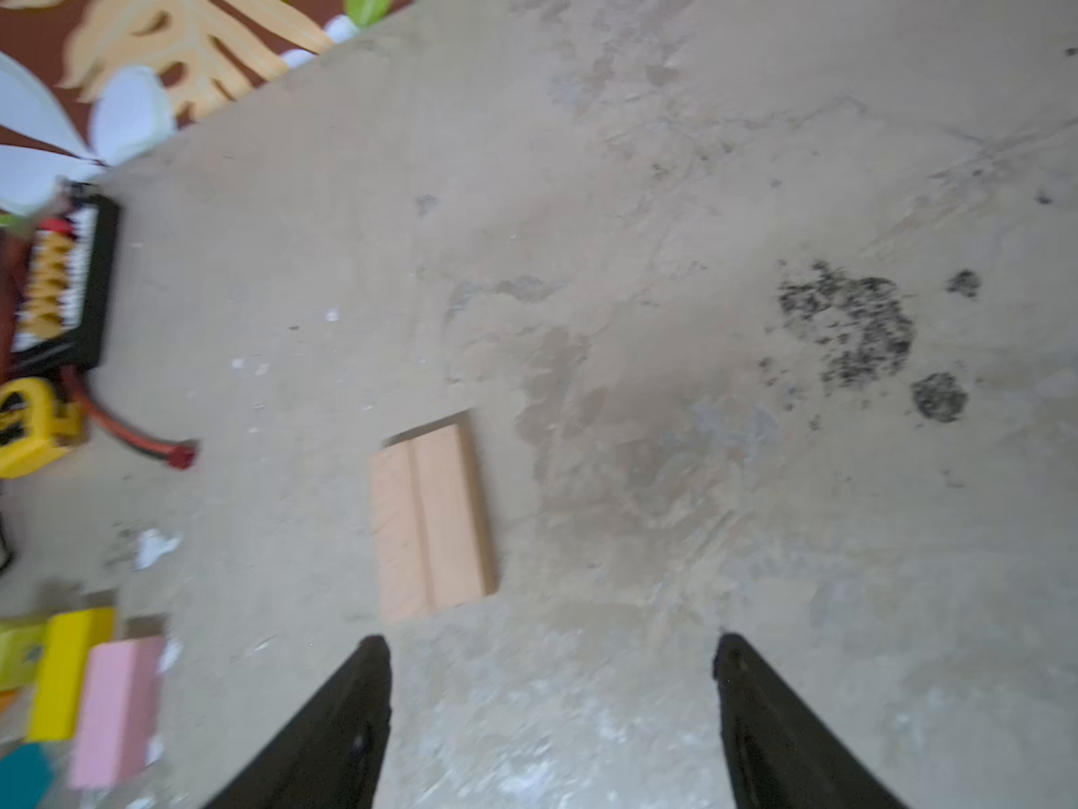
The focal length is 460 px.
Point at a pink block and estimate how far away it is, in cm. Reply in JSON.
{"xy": [122, 678], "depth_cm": 23.4}
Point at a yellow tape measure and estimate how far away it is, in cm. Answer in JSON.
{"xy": [27, 425], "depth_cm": 29.1}
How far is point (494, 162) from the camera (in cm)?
27.9
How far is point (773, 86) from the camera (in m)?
0.24
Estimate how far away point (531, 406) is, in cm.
22.7
